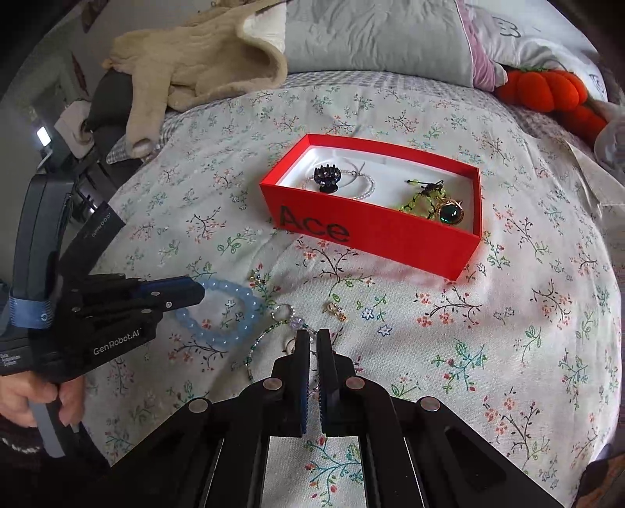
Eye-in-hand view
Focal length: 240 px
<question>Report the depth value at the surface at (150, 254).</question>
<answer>25.8 cm</answer>
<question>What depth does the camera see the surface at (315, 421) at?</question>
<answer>13.5 cm</answer>
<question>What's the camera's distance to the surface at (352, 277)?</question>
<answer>18.4 cm</answer>
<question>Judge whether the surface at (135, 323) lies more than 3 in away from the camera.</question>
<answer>Yes</answer>
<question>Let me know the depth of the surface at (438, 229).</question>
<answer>14.2 cm</answer>
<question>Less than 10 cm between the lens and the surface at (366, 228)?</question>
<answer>No</answer>
